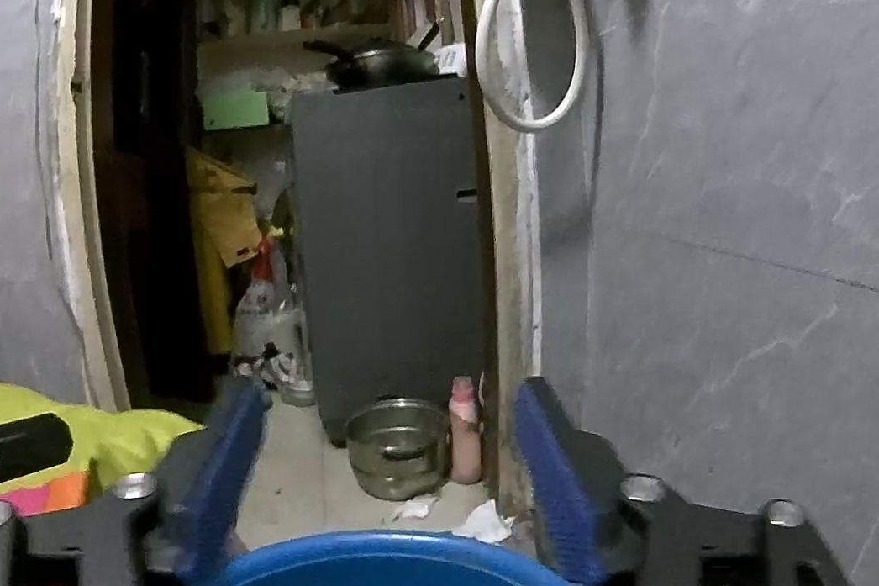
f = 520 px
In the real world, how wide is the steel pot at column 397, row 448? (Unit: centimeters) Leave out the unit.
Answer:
20.9
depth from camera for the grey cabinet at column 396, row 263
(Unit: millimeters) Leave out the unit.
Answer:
1154
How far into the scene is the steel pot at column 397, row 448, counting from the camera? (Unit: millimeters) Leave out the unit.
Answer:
979
